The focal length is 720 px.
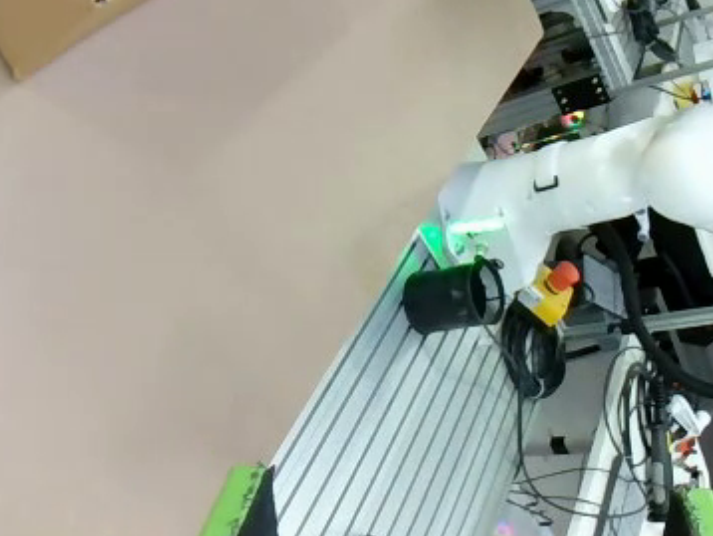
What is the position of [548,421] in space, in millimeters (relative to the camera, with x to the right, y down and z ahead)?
(296, 236, 1072)

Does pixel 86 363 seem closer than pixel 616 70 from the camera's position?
Yes

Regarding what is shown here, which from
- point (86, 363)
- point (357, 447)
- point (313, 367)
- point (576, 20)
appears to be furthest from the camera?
point (576, 20)

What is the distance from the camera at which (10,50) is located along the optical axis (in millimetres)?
384

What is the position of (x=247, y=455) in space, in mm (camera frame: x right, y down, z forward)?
(-75, 126, 477)

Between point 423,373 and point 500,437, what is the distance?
191mm

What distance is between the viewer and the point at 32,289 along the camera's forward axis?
389 mm

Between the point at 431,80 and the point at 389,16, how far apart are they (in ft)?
0.270

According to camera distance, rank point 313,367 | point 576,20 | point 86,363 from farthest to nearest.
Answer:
point 576,20, point 313,367, point 86,363

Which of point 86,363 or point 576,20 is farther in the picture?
point 576,20

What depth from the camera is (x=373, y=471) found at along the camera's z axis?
2.540 feet

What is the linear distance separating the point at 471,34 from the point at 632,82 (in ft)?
3.641

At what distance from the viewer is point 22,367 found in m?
0.374

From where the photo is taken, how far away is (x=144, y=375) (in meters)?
0.433

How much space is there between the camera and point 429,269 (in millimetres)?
928

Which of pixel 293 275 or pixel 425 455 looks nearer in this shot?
pixel 293 275

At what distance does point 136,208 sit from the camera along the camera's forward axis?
17.76 inches

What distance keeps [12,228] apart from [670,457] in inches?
40.02

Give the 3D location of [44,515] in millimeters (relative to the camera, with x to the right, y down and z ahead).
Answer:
(-177, 134, 363)

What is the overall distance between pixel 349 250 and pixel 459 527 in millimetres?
453

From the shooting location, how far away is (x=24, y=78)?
1.320ft

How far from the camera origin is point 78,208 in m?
0.420

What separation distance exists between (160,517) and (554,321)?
2.302 ft
